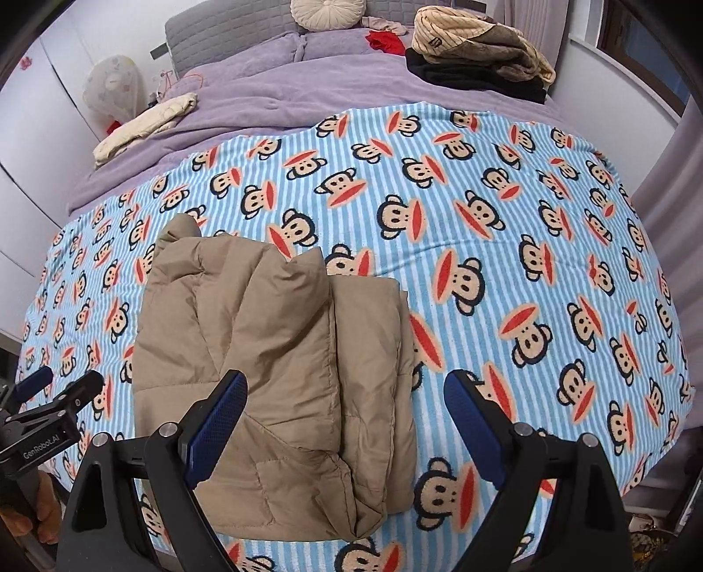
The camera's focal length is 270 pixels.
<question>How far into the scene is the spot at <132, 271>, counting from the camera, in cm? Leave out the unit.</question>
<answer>38.5</answer>
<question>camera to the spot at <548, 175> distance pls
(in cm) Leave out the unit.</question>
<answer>36.7</answer>
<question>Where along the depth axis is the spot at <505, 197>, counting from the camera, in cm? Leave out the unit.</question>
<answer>36.5</answer>
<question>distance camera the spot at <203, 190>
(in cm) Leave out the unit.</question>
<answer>43.2</answer>
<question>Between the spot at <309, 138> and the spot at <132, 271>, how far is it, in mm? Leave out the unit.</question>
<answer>415</answer>
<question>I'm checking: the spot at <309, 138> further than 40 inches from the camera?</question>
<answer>no</answer>
